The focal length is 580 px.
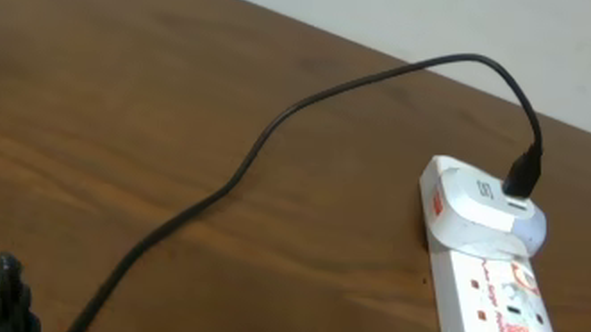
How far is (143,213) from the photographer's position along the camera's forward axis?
32.9 centimetres

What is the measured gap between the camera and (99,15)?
477mm

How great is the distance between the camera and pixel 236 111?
435mm

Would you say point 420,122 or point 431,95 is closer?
point 420,122

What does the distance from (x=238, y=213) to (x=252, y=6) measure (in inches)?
12.11

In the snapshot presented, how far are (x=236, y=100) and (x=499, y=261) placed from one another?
219mm

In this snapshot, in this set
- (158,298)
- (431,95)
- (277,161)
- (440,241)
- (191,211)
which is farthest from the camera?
(431,95)

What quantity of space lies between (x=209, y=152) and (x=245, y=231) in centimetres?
6.9

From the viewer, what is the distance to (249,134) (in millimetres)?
418

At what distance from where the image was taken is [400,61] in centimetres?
60.9

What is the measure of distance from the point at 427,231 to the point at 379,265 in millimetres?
46

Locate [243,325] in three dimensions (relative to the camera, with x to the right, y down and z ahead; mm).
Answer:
(-25, 78, 295)

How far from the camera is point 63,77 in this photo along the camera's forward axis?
15.68 inches

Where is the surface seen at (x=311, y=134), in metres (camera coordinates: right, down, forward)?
(0.013, -0.024, 0.444)

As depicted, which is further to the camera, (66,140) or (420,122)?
(420,122)

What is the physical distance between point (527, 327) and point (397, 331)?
71 millimetres

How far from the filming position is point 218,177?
37.1 centimetres

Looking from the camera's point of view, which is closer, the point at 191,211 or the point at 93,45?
the point at 191,211

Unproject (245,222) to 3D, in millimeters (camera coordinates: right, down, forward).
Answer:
(-29, 33, 350)

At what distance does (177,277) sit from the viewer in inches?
11.96

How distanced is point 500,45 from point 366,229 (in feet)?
1.056

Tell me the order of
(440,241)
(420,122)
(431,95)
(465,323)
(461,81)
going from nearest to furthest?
(465,323), (440,241), (420,122), (431,95), (461,81)

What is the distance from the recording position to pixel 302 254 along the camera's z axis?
344mm
